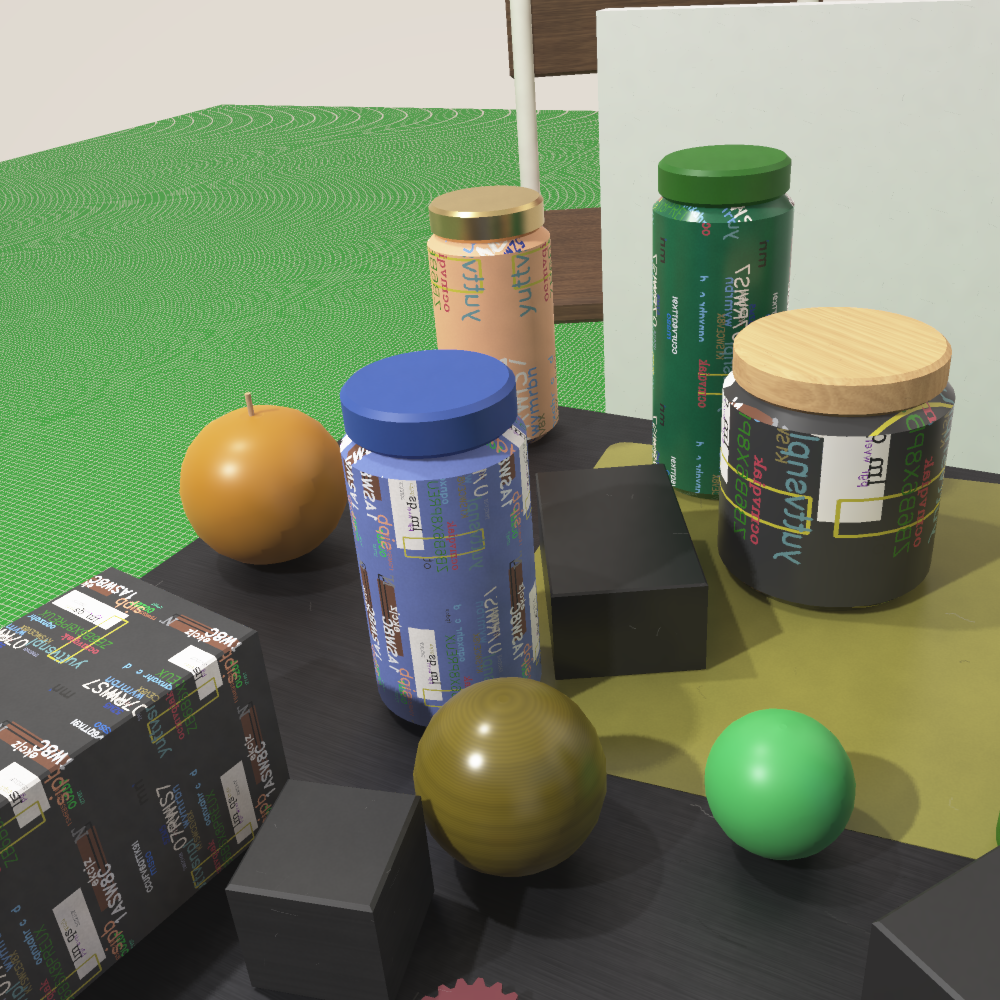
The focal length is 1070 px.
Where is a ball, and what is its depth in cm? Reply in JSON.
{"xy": [780, 784], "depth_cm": 29.3}
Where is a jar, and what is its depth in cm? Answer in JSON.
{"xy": [441, 525], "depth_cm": 32.8}
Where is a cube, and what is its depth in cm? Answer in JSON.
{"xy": [333, 892], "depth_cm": 26.6}
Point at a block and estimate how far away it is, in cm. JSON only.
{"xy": [619, 574], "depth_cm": 38.5}
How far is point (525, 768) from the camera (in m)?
0.287
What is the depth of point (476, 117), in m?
5.060
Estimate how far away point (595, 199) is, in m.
3.505
